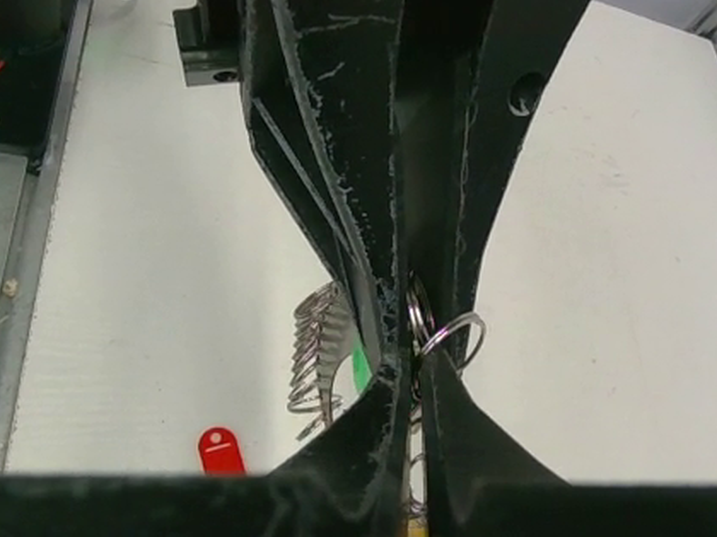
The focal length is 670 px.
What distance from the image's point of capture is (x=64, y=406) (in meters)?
0.378

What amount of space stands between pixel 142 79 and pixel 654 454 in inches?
18.78

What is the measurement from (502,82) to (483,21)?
1.4 cm

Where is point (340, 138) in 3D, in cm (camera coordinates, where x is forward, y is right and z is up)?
(12.4, -0.3, 2.4)

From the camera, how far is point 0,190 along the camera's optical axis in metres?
0.428

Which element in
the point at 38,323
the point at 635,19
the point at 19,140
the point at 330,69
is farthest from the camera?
the point at 635,19

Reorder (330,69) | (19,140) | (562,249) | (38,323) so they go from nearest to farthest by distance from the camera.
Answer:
(330,69)
(38,323)
(19,140)
(562,249)

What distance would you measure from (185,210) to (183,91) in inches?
4.07

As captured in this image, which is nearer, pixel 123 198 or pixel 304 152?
pixel 304 152

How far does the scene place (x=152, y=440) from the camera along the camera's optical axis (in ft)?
1.264

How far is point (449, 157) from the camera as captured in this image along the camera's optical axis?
13.6 centimetres

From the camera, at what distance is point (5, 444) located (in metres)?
0.363

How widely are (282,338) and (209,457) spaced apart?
0.090 m

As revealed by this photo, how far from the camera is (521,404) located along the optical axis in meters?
0.476

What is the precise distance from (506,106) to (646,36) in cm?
75.8

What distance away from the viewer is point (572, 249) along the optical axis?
22.25 inches

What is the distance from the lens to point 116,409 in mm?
387

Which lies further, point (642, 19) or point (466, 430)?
point (642, 19)

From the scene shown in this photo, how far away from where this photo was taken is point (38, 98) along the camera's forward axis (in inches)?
18.05

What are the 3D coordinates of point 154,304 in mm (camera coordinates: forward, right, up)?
(423, -125, -22)

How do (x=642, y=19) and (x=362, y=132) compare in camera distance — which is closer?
(x=362, y=132)

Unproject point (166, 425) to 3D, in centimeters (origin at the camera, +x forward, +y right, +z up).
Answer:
(39.1, -11.0, -9.0)

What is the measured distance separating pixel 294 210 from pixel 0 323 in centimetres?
28.6
